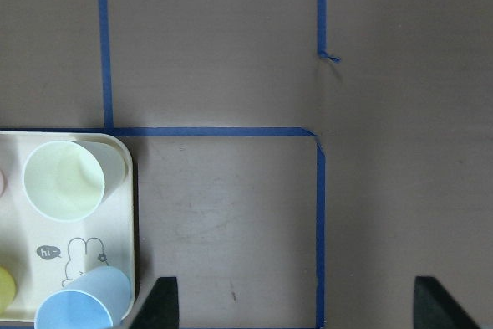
[request] I need to know whether the tray seen at (45, 252) is less than 60cm from the hand's fingertips.
[reply] Yes
[request] I need to know whether the cup seen at (69, 176) is less than 20cm from the hand's fingertips.
[reply] No
[request] I need to know whether the small long-eared drawing seen at (86, 254) is less than 90cm from the hand's fingertips.
[reply] Yes
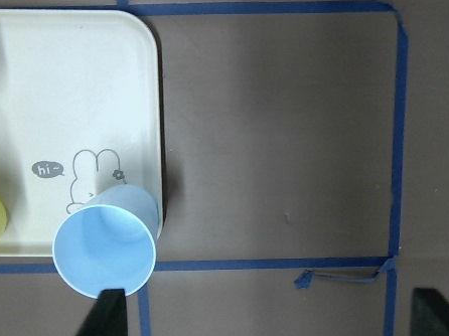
[request] I need to know whether the tray seen at (63, 127) is less than 20cm from the hand's fingertips.
[reply] No
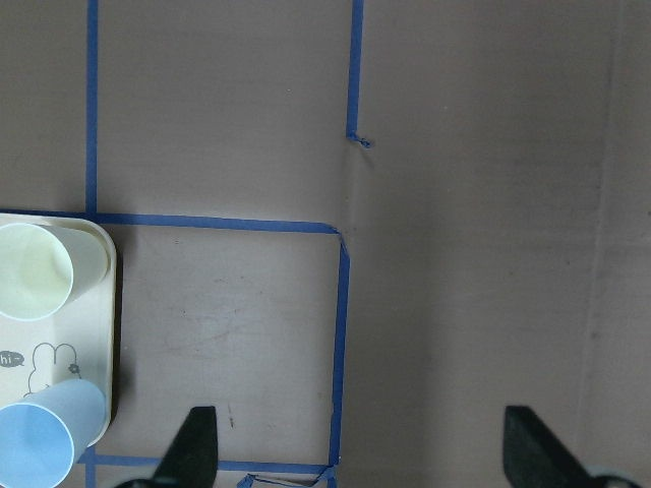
[request] I need to know whether the small long-eared drawing seen at (10, 360) is less than 90cm from the hand's fingertips.
[reply] Yes
